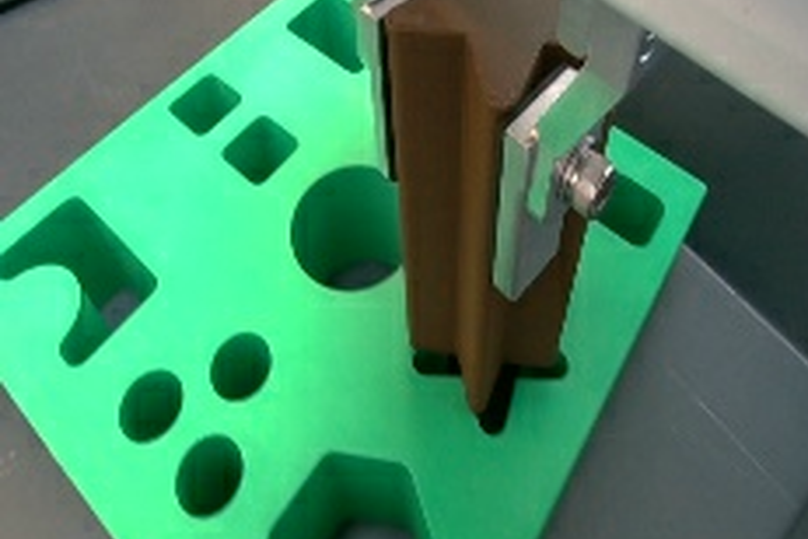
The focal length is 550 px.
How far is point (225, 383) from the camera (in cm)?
20.7
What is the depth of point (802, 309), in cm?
25.6
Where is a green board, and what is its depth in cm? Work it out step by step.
Location: (183, 334)
Endpoints: (37, 199), (551, 505)
Size in the image = √((551 - 37)² + (505 - 199)²) = 598 px
True size ≈ 23.0 cm
Depth = focal length × true size / size in the image = 550 × 23.0 / 598 = 21.2 cm
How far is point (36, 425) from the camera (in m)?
0.186
